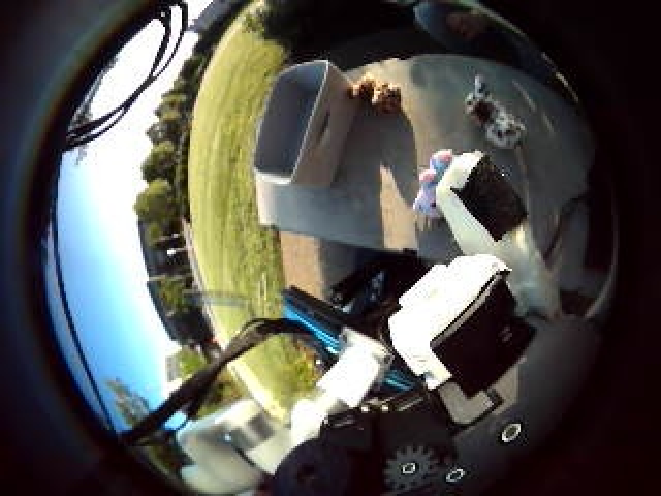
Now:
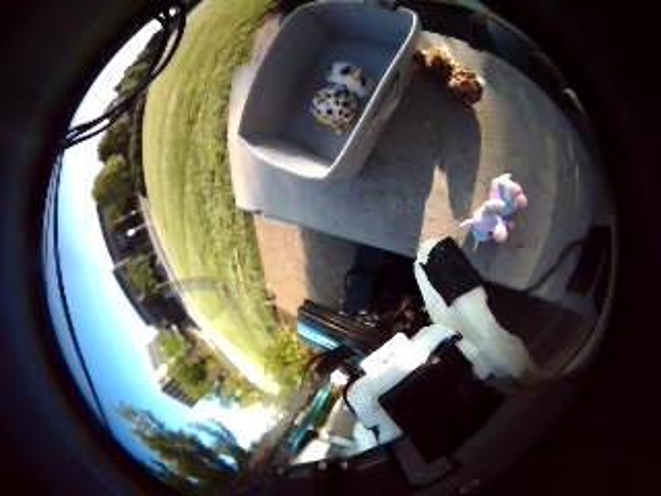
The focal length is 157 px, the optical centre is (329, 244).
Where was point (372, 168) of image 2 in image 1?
[339, 180]
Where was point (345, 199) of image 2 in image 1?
[325, 206]
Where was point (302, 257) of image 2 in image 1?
[320, 279]
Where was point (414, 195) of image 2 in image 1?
[370, 193]
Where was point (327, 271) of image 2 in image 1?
hidden
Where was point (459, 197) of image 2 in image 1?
[406, 185]
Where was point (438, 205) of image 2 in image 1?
[390, 196]
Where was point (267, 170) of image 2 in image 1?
[278, 193]
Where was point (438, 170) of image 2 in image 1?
[384, 169]
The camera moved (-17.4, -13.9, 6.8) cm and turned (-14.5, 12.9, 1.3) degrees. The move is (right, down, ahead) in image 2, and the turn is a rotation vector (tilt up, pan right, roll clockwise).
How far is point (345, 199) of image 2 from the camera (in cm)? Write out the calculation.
Match in image 1: (325, 206)
Lens distortion: small
Without the rotation = (325, 206) rotated by (14.5, -12.9, -1.3) degrees = (285, 158)
Parallax in x = 285 - 345 = -60 px
Pixels from centre = 285 - 329 = -44 px
Depth = (focal length × move right - pixels from centre × move ahead) / parallax = (157 × (-17.4) - (-44) × 6.8) / (-60) = (-2731.8 - (-299.2)) / (-60) = -2432.6 / (-60) = 40.5 cm
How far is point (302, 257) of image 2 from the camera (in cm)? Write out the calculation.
Match in image 1: (320, 279)
Lens distortion: small
Without the rotation = (320, 279) rotated by (14.5, -12.9, -1.3) degrees = (284, 240)
Parallax in x = 284 - 302 = -18 px
Pixels from centre = 284 - 329 = -45 px
Depth = (focal length × move right - pixels from centre × move ahead) / parallax = (157 × (-17.4) - (-45) × 6.8) / (-18) = (-2731.8 - (-306)) / (-18) = -2425.8 / (-18) = 134.8 cm
